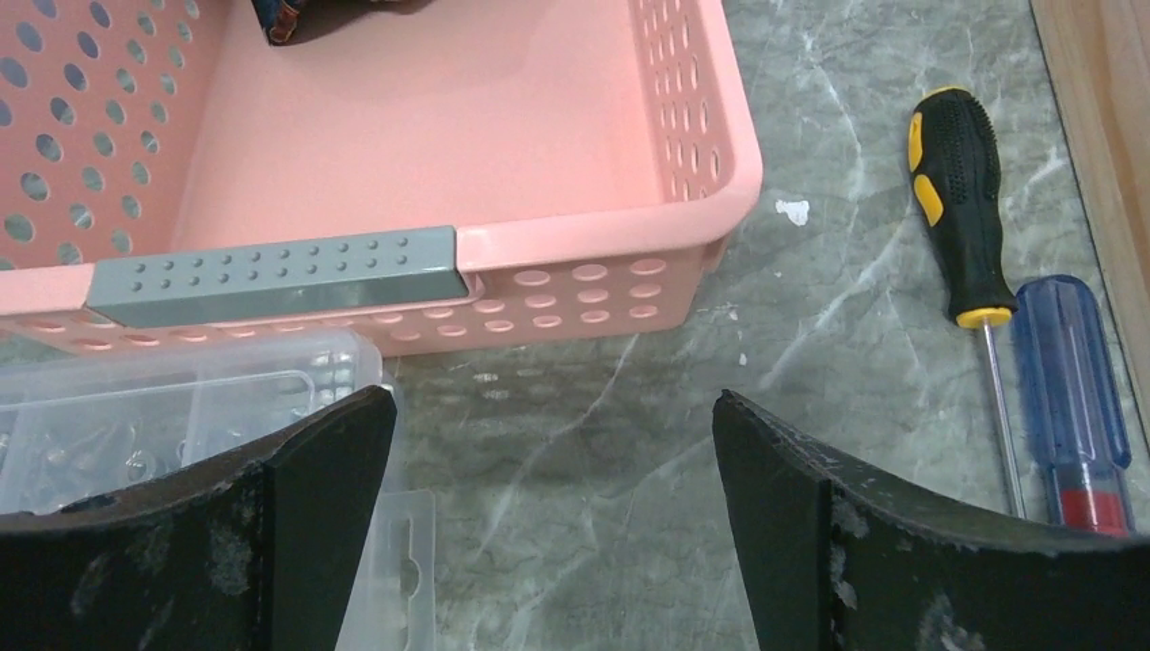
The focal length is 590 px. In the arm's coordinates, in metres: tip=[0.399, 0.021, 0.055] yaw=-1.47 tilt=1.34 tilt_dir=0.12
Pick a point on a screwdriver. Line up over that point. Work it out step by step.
Screwdriver: at (952, 145)
Where the gripper would land: (565, 441)
Error right in the image ≈ 0.130 m
Error up in the image ≈ 0.089 m
Image right, in the arm's axes = (cos(yaw), sin(yaw)) = (cos(-1.47), sin(-1.47)) = (0.101, -0.995)
Image up, in the arm's axes = (-sin(yaw), cos(yaw)) = (0.995, 0.101)
Move = error right × image right + error up × image up = 0.130 × (0.101, -0.995) + 0.089 × (0.995, 0.101) = (0.102, -0.120) m
Goal = tip + move = (0.399, 0.021) + (0.102, -0.120) = (0.501, -0.099) m
Length of the move = √(0.102² + (-0.120)²) = 0.157 m
Lined up already (within 0.02 m)? 0.157 ≥ 0.02, so no
